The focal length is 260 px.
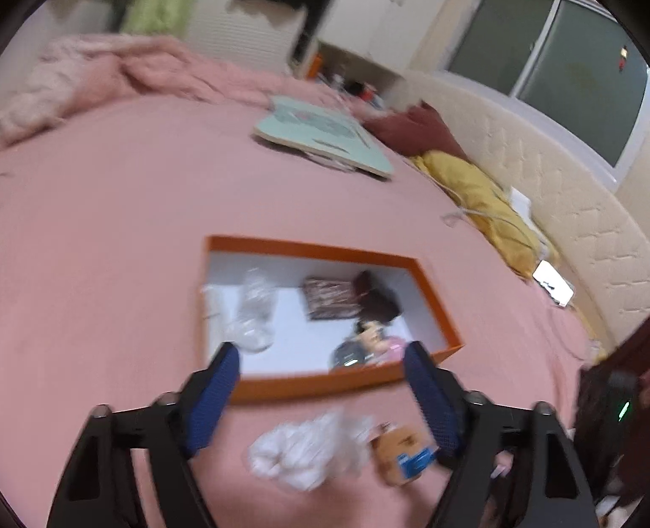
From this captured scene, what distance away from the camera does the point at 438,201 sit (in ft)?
2.089

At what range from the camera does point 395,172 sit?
65.8cm

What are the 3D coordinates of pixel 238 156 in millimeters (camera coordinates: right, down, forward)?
(-154, -195, 425)

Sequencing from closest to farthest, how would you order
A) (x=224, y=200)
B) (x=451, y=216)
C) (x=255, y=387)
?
(x=255, y=387) → (x=224, y=200) → (x=451, y=216)

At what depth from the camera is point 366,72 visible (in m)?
1.434

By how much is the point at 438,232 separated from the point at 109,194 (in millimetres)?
575

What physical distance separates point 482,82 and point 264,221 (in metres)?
1.387

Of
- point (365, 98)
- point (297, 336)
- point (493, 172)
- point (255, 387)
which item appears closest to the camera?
point (255, 387)

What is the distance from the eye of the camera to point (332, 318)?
259 millimetres

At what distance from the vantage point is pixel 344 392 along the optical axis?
0.209 metres

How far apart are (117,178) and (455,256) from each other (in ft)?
1.948

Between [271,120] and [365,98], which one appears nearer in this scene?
[271,120]

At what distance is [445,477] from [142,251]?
0.385 meters

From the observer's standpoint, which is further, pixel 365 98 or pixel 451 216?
pixel 365 98

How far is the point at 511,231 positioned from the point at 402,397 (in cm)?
62.4

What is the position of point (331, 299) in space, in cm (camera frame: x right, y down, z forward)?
(0.6, 3.5, 25.4)

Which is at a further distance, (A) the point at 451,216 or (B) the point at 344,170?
(A) the point at 451,216

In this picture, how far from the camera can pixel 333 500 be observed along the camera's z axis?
13.7 cm

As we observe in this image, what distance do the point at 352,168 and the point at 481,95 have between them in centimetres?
103.9

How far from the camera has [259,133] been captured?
473mm

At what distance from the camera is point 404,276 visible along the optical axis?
0.301 metres

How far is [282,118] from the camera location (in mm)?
558

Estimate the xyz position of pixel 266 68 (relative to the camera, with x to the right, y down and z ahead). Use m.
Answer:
(-0.233, -0.806, 0.829)
